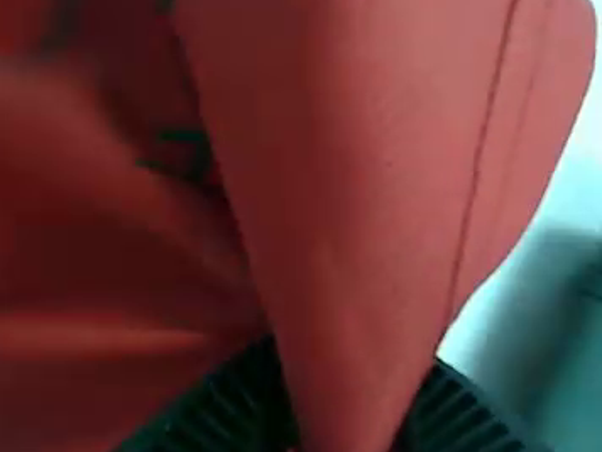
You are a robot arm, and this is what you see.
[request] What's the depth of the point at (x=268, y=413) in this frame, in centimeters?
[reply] 11.3 centimeters.
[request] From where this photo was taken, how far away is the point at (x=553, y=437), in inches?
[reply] 7.4 inches.
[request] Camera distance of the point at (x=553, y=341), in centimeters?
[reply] 20.4 centimeters.
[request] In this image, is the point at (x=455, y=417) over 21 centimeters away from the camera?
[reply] No.
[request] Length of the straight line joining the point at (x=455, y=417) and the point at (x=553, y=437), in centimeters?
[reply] 9.7 centimeters.
